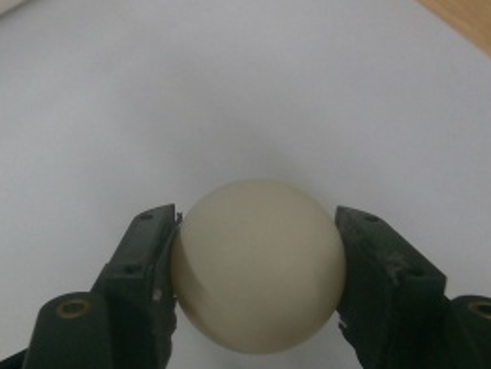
what is distance of the smooth cream ball at [256, 258] to the camera
[m]
0.085
What width must the gripper clear to close on the smooth cream ball at [256, 258] (m)?
0.038
